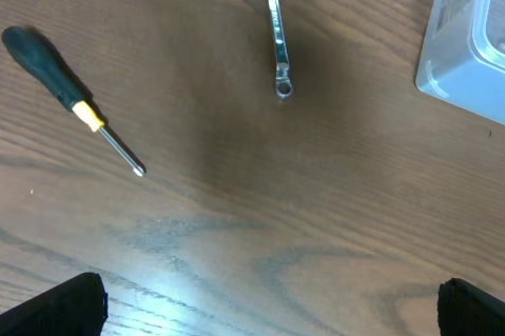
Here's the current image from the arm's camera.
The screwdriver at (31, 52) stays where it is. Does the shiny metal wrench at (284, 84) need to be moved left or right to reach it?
left
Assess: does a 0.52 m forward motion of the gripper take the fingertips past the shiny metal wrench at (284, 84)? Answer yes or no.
Yes
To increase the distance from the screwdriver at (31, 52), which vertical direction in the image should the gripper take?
down
